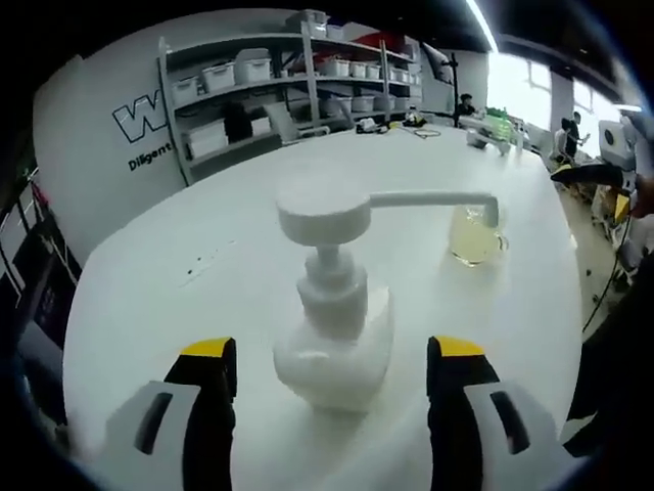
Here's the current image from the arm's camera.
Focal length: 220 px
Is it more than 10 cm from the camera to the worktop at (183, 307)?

yep

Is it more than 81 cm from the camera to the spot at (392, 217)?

nope

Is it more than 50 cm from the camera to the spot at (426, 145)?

yep

